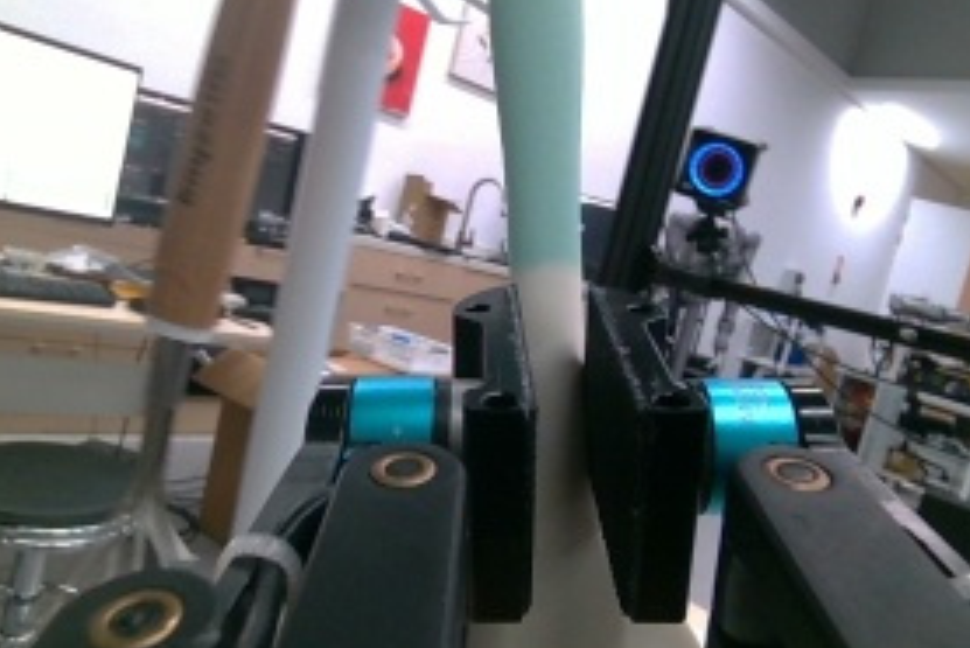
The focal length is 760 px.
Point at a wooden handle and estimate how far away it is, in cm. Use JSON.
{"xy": [218, 155], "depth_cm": 18.9}
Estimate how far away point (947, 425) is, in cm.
485.1
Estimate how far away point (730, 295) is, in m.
1.436
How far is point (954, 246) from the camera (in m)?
5.616
